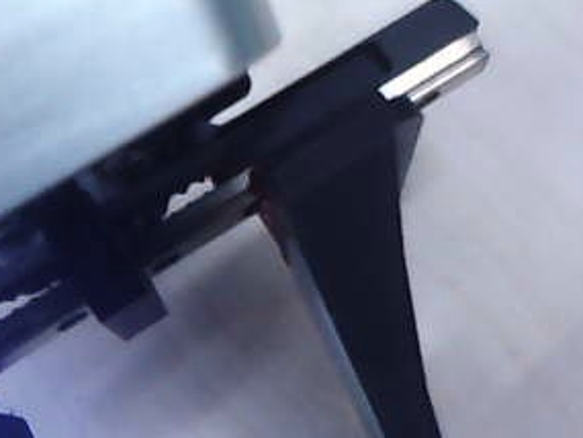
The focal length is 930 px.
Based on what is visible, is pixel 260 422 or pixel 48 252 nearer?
pixel 48 252

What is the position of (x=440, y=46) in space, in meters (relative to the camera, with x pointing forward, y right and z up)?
(0.171, 0.028, 0.032)

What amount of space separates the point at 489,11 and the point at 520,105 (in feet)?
0.108

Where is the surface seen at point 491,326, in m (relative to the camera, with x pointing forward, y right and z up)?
(0.230, 0.048, -0.026)

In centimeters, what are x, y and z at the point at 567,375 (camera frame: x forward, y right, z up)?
(22.1, 6.4, -3.6)

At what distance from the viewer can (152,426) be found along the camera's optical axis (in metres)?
0.241

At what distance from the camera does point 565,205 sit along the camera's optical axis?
23.7 centimetres

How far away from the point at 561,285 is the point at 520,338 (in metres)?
0.017

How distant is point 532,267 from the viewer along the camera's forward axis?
0.764 ft

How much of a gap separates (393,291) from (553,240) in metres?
0.087

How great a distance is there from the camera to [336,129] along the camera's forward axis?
16.0 centimetres

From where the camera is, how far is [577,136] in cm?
24.3

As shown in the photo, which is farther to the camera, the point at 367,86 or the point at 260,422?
the point at 260,422

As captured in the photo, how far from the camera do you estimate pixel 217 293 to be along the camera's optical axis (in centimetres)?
25.1

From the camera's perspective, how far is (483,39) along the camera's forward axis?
26.2 centimetres

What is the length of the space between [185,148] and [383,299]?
4.3 cm

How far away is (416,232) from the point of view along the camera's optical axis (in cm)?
24.4

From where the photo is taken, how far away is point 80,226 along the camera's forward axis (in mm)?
159

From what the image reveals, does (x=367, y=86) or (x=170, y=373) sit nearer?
(x=367, y=86)
